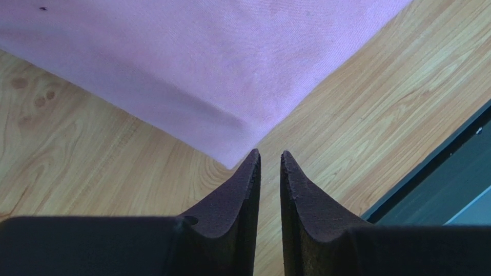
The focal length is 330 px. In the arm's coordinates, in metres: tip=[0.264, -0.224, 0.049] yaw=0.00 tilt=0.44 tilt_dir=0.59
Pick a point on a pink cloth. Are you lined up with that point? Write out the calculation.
Pink cloth: pixel (197, 21)
Going straight down, the gripper lands at: (259, 139)
Offset right in the image ≈ -0.021 m
Offset up in the image ≈ 0.059 m
Image right, in the arm's axes = (cos(yaw), sin(yaw)) = (cos(0.00), sin(0.00)) = (1.000, 0.000)
Image up, in the arm's axes = (-sin(yaw), cos(yaw)) = (0.000, 1.000)
Move = offset right × image right + offset up × image up = -0.021 × (1.000, 0.000) + 0.059 × (0.000, 1.000) = (-0.021, 0.059) m
Goal = tip + move = (0.264, -0.224) + (-0.021, 0.059) = (0.243, -0.165) m
Length of the move = √((-0.021)² + 0.059²) = 0.063 m
Lined up (within 0.02 m)? 0.063 ≥ 0.02, so no
